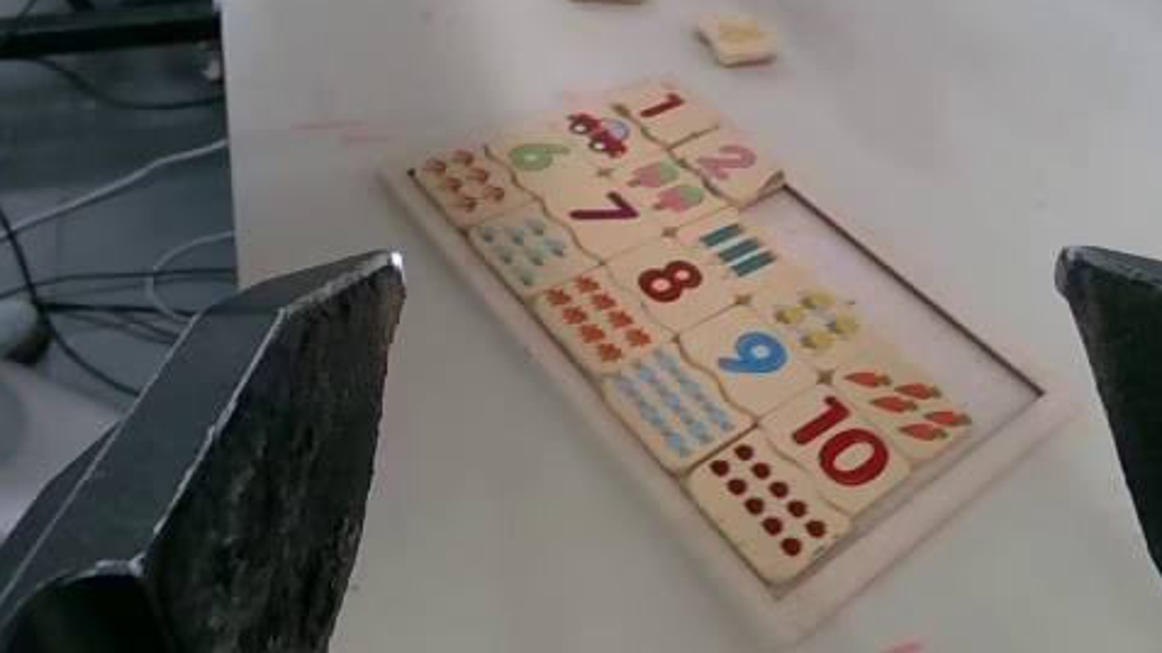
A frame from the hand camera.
Question: Would someone be mistaken to describe the tile seen at (756, 495) as smaller than the puzzle board seen at (800, 403)?
Answer: no

Question: Which side should I shove the tile seen at (756, 495) from, left or right, so it slides out of the frame across the more distant side edge?
Answer: right

Question: Someone mistakenly called the smaller of these two the bigger one. Which did they call bigger, the tile seen at (756, 495) or the puzzle board seen at (800, 403)?
Answer: the tile

